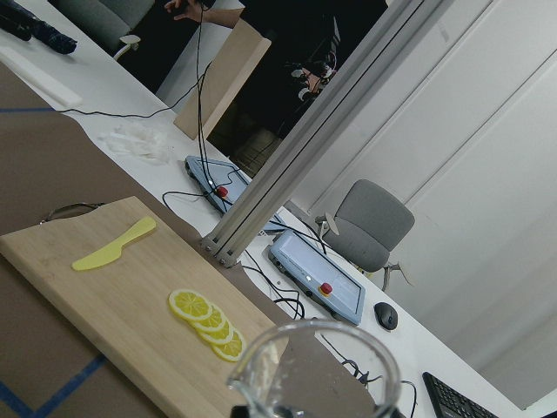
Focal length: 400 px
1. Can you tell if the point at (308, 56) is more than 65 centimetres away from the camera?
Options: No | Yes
Yes
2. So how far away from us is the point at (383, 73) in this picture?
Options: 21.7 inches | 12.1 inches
21.7 inches
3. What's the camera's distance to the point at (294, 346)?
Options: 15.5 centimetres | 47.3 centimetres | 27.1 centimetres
27.1 centimetres
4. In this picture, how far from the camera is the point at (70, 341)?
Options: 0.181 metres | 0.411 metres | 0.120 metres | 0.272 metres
0.411 metres
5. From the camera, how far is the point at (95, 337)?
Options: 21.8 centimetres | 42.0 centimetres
42.0 centimetres
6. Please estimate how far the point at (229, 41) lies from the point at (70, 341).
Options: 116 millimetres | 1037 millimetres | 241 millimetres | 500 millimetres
1037 millimetres
